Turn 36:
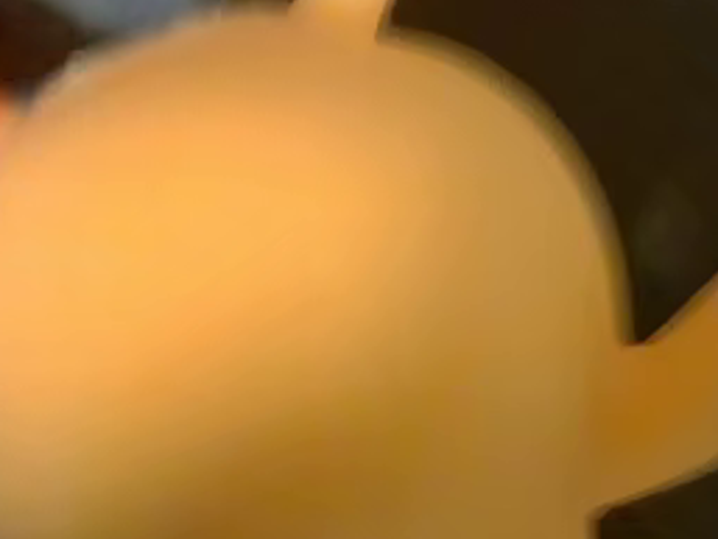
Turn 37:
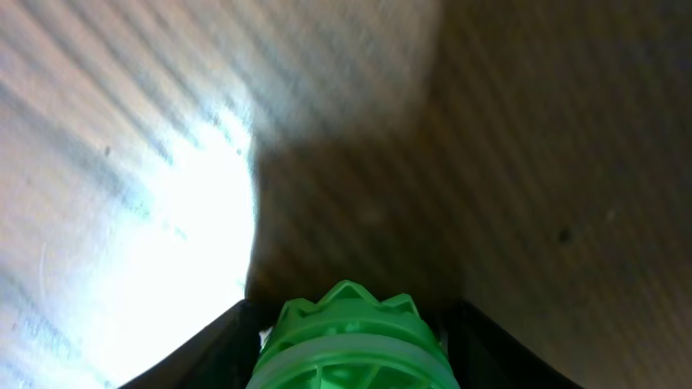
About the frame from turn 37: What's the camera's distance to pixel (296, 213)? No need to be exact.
Estimated at 0.08 m.

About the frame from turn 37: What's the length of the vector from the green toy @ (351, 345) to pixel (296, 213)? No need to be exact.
About 0.03 m apart.

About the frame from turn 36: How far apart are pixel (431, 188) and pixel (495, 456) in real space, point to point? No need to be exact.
0.02 m

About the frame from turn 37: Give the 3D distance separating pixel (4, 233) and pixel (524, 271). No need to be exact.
It's about 0.13 m.

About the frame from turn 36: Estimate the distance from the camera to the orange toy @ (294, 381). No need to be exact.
Depth: 0.07 m.

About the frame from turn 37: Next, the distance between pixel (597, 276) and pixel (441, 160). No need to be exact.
roughly 0.05 m

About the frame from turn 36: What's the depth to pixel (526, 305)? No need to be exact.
It's roughly 0.07 m from the lens.

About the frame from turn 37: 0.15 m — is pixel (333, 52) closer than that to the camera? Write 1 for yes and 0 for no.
1

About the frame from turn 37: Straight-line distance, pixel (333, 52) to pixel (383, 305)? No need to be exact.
approx 0.06 m

